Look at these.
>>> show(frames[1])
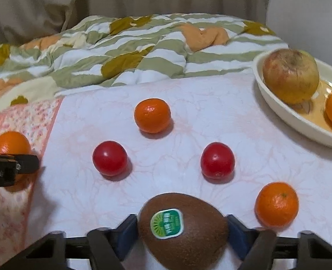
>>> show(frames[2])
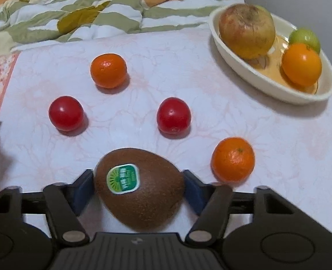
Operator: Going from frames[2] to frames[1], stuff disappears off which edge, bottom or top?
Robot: Bottom
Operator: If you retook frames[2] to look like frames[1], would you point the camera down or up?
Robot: Up
